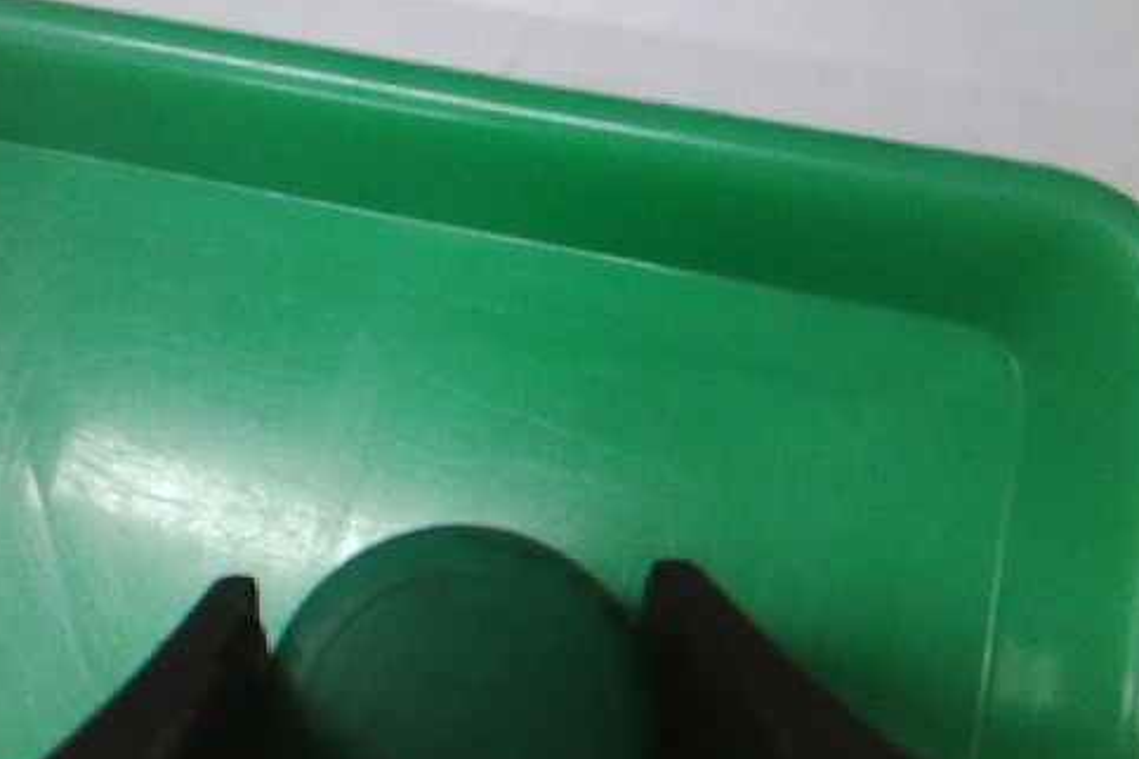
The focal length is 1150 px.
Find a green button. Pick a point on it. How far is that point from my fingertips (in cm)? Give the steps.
Where the fingertips would meet: pixel (468, 658), depth ≈ 11.7 cm
Green button: pixel (461, 717), depth ≈ 10.4 cm
Ahead = object depth − fingertip depth = 10.4 − 11.7 = -1.3 cm
Right of the fingertips ≈ -0.1 cm
Down from the fingertips ≈ 0.2 cm
Total distance = √(ahead² + right² + down²) = √((-1.3)² + (-0.1)² + 0.2²) = 1.3 cm
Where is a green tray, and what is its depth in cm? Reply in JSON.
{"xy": [880, 380], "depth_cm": 20.7}
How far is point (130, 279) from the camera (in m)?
0.23
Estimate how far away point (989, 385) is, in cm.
19.8
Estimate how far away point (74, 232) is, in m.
0.23
